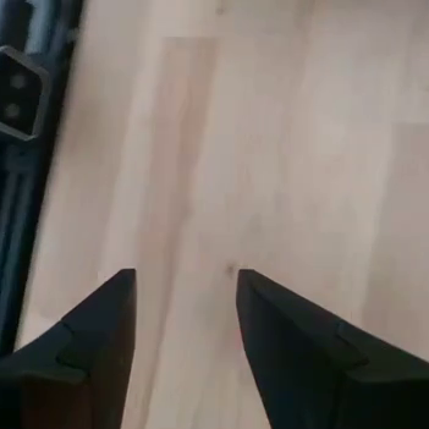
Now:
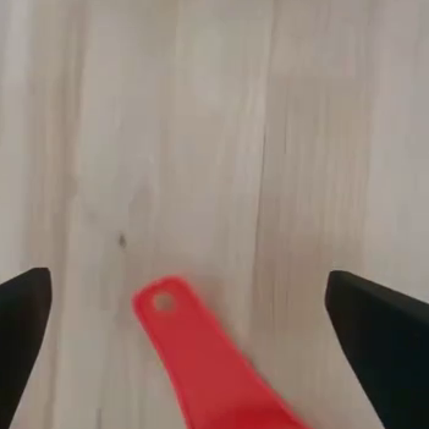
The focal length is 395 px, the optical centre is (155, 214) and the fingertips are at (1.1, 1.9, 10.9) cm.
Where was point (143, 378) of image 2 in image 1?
[240, 403]
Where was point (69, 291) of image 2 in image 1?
[175, 309]
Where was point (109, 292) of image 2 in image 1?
[215, 318]
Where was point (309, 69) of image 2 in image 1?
out of view
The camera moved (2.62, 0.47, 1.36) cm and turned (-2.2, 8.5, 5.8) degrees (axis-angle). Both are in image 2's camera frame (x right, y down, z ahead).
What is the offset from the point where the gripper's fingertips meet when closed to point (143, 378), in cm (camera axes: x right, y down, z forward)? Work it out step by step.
Same point in image 1: (240, 403)
Lens distortion: small
With the camera's turn undone = (240, 403) rotated by (2.2, -8.5, -5.8) degrees = (196, 374)
Disparity in x = 196 - 143 = 53 px
Pixels from centre = 196 - 155 = 41 px
Depth = (focal length × move right - pixels from centre × move ahead) / disparity = (395 × 2.62 - 41 × 1.36) / 53 = (1034.9 - 55.76) / 53 = 979.14 / 53 = 18.5 cm
Right of the camera = (x - centre x) × depth / focal length = (143 - 155) × 18.5 / 395 = -0.6 cm
Down from the camera = (y - centre y) × depth / focal length = (378 - 214) × 18.5 / 395 = 7.7 cm
Offset = (right, down, depth) - fingertips = (-0.6, 7.7, 18.5) - (1.1, 1.9, 10.9) = (-1.7, 5.8, 7.6) cm
If I closed now, would that point be between the fingertips? no
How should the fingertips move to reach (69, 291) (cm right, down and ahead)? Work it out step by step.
Same point in image 1: (175, 309)
Lens distortion: small
With the camera's turn undone = (175, 309) rotated by (2.2, -8.5, -5.8) degrees = (125, 294)
Disparity in x = 125 - 69 = 56 px
Pixels from centre = 125 - 155 = -30 px
Depth = (focal length × move right - pixels from centre × move ahead) / disparity = (395 × 2.62 - (-30) × 1.36) / 56 = (1034.9 - (-40.8)) / 56 = 1075.7 / 56 = 19.2 cm
Right of the camera = (x - centre x) × depth / focal length = (69 - 155) × 19.2 / 395 = -4.2 cm
Down from the camera = (y - centre y) × depth / focal length = (291 - 214) × 19.2 / 395 = 3.7 cm
Offset = (right, down, depth) - fingertips = (-4.2, 3.7, 19.2) - (1.1, 1.9, 10.9) = (-5.3, 1.8, 8.3) cm
If I closed now, would that point be between the fingertips? no
